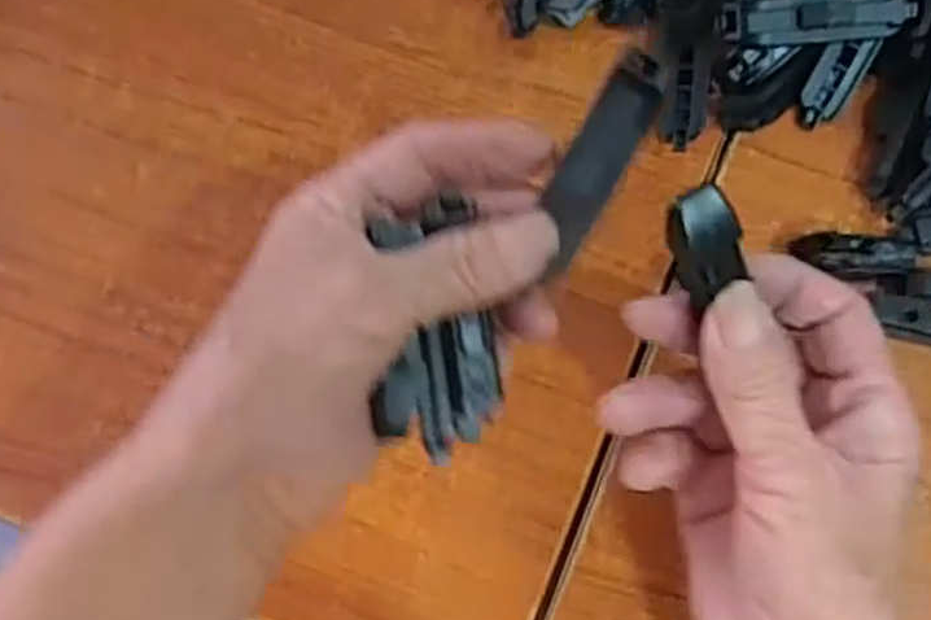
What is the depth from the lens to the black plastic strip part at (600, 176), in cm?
27.2
